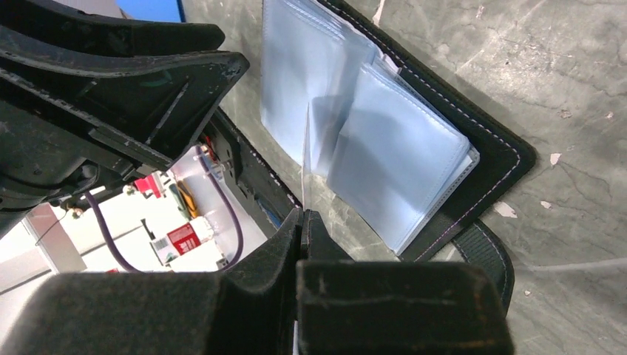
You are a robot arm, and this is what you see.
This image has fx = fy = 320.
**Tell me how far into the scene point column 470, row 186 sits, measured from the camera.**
124 millimeters from the camera.

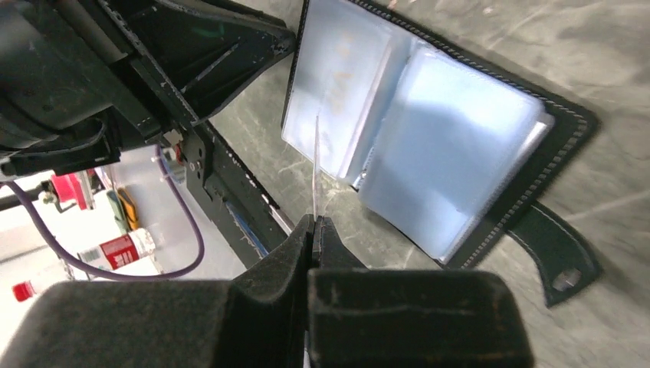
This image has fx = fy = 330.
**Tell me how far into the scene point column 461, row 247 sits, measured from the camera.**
168 millimeters from the camera.

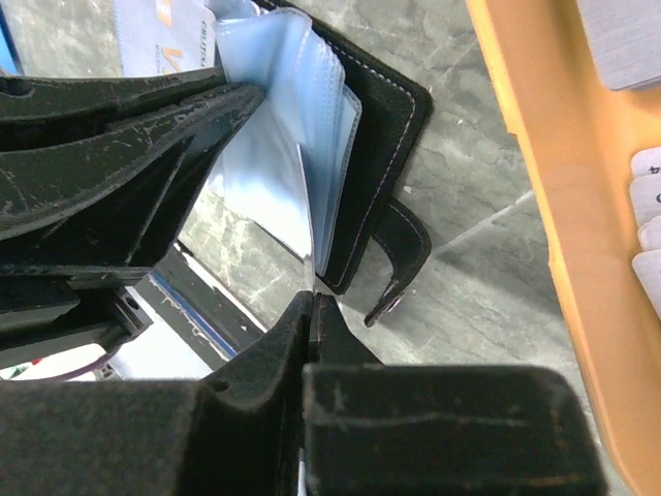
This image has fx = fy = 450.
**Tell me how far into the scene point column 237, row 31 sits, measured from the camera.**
153 millimeters from the camera.

